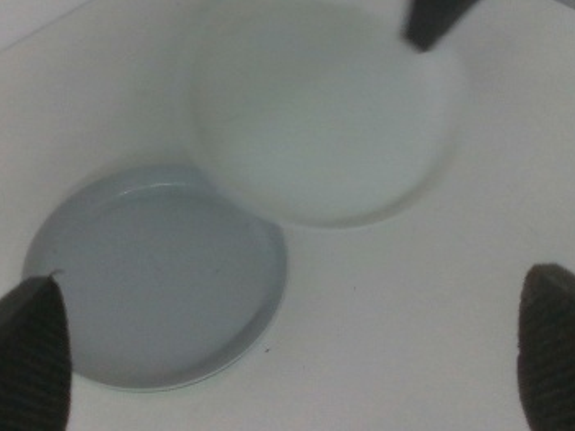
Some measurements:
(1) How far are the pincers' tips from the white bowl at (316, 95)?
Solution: 38.8 cm
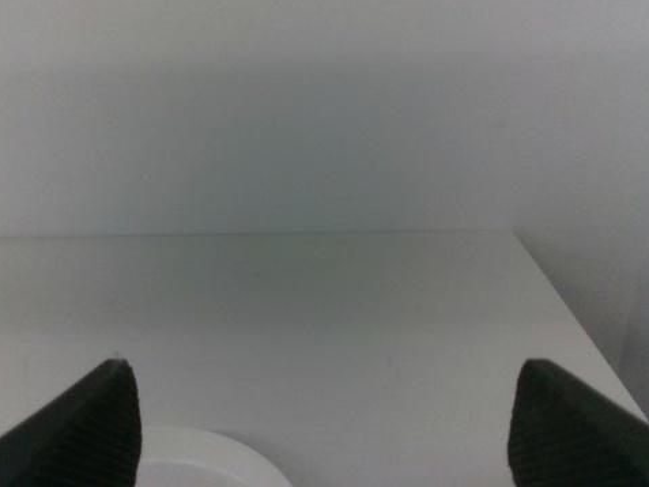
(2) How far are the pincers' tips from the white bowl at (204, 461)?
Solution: 26.7 cm
